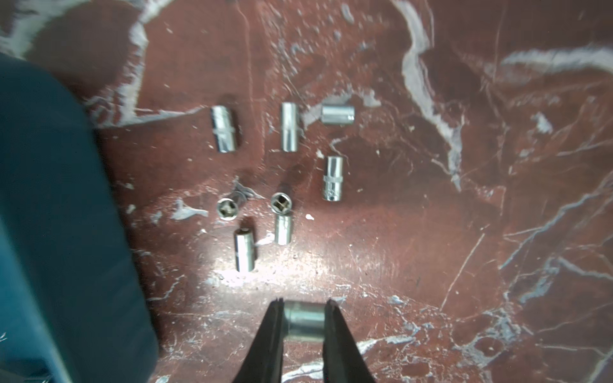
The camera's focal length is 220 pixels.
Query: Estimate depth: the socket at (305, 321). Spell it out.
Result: four inches
